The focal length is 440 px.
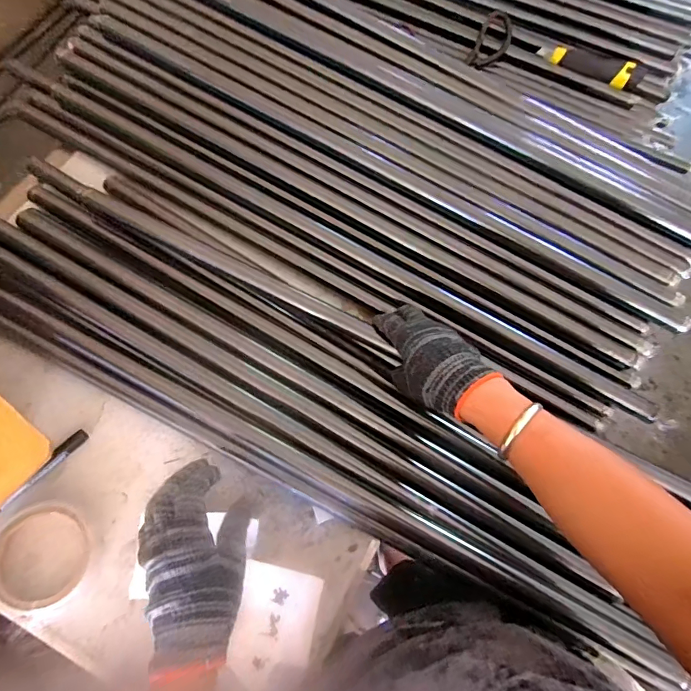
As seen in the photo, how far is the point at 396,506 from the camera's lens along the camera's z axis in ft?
1.446

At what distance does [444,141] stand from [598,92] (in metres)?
0.318

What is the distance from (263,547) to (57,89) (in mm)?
631

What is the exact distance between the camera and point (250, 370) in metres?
0.469

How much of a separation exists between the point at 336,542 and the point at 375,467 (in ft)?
0.305

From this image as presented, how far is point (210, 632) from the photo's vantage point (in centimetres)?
32.4

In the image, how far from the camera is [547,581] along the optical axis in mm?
419

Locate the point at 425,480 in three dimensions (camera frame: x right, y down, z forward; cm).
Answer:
(8.3, 14.0, 45.7)

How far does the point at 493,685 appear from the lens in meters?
0.268

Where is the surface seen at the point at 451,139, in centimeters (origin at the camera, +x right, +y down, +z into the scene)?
(14.0, -27.3, 57.6)

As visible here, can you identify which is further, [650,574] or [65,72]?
[65,72]

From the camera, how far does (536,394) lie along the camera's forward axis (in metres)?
0.518

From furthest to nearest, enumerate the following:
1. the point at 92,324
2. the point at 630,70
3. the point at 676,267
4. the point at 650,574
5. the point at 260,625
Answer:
the point at 630,70 → the point at 676,267 → the point at 92,324 → the point at 260,625 → the point at 650,574

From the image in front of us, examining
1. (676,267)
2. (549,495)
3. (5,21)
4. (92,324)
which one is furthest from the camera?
(5,21)

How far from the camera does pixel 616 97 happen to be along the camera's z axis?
682mm

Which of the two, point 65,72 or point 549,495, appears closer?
point 549,495

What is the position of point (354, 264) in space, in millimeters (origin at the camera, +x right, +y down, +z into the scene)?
(11, -103, 552)

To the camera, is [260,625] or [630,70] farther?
[630,70]

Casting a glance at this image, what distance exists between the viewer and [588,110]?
69.3 cm

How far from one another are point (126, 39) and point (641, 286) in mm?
749

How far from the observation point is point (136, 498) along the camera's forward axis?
1.500 ft

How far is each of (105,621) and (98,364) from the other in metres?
0.253

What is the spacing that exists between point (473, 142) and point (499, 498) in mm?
443
